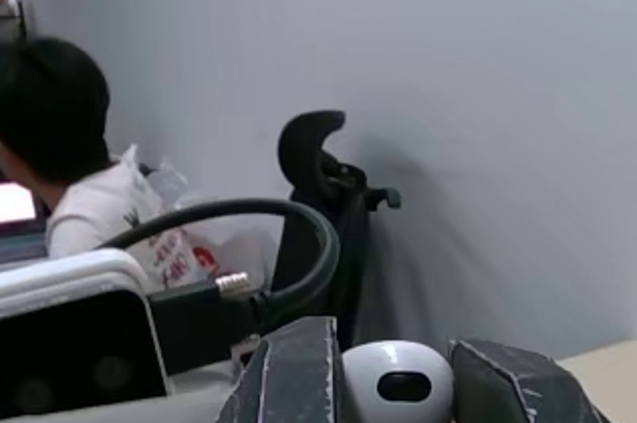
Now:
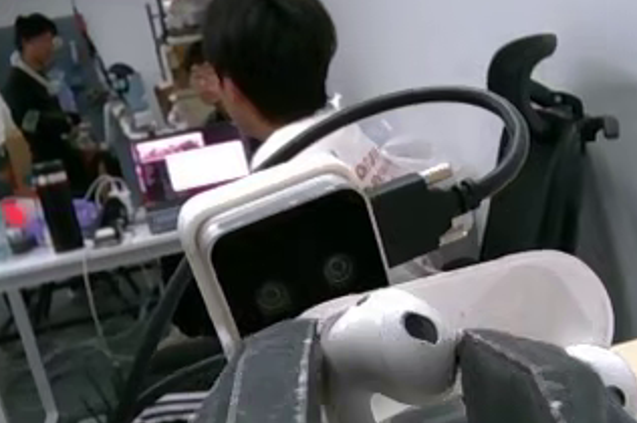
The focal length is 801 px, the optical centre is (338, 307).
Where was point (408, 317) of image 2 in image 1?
moved
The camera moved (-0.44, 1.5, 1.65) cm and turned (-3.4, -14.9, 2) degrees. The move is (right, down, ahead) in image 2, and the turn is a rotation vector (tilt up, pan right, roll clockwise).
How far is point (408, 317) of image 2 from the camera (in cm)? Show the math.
Match in image 1: it moved, so can't triangulate
Depth by eye ≈ 10.2 cm
